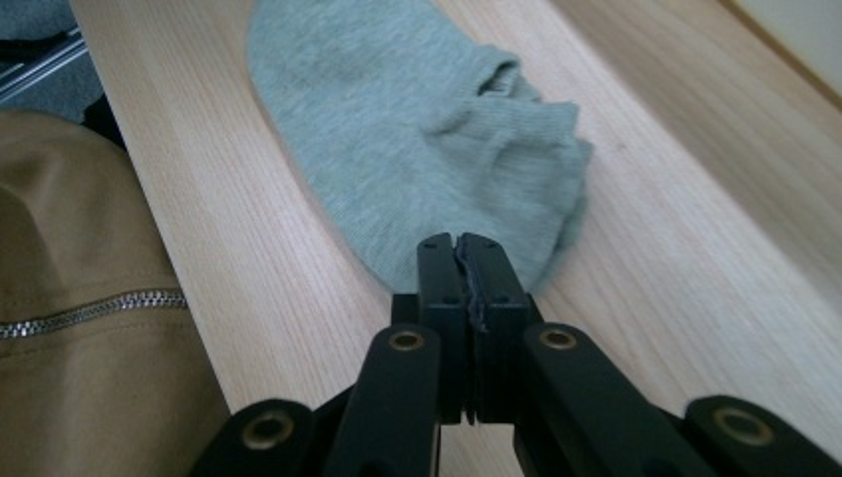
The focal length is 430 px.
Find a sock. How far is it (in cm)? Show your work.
Position in the image: (398, 128)
Opposite edges: (284, 146), (588, 146)
Size in pixels = 588 - 284 = 304 px
Actual size ≈ 11.0 cm
Depth = focal length × actual size / size in pixels = 430 × 11.0 / 304 = 15.6 cm
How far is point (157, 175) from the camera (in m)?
0.18
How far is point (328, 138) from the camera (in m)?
0.16
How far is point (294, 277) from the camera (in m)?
0.15
